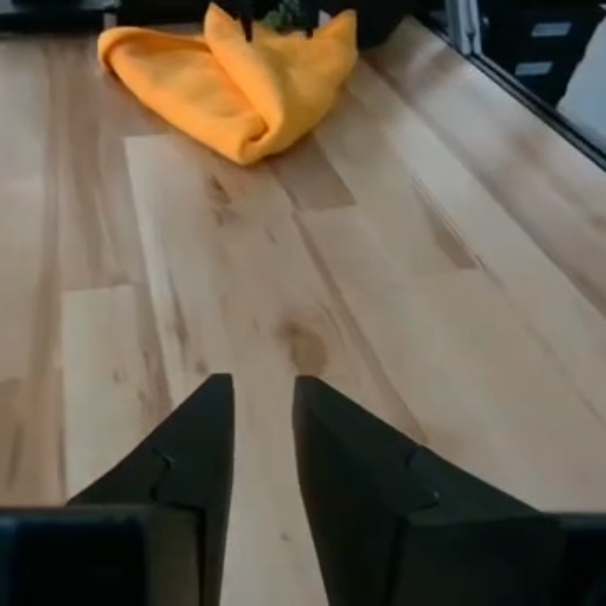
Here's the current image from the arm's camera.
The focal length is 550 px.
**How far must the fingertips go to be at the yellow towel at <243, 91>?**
32.2 centimeters

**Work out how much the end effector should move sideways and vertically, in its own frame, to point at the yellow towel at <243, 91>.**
0.3 centimeters right and 6.8 centimeters up

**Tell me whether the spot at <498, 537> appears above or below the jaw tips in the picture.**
below

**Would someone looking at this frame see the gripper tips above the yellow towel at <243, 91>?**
no

